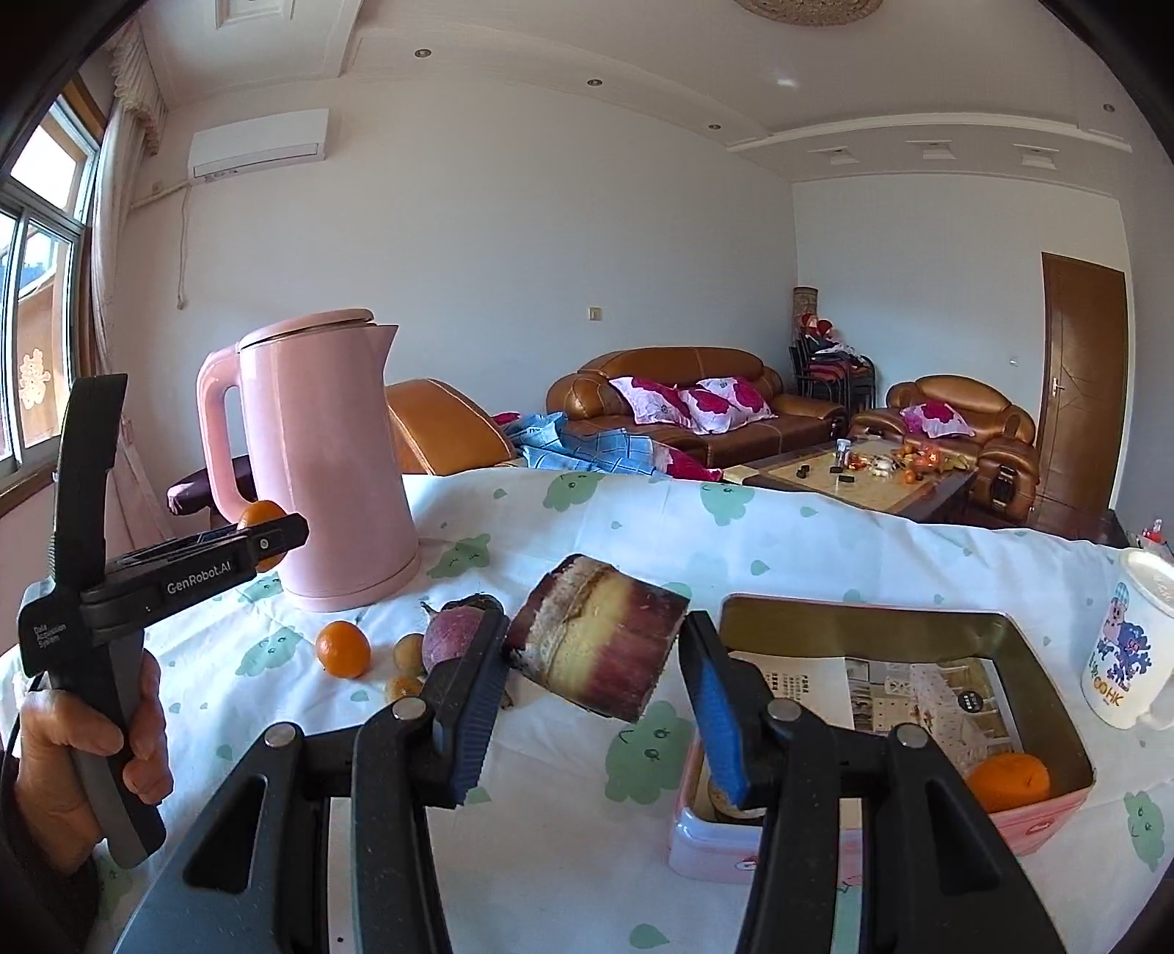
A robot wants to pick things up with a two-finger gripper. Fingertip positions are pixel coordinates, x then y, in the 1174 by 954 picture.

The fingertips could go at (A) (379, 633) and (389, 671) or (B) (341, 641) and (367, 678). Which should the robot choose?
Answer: B

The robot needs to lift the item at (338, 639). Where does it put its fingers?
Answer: [[309, 680], [390, 647]]

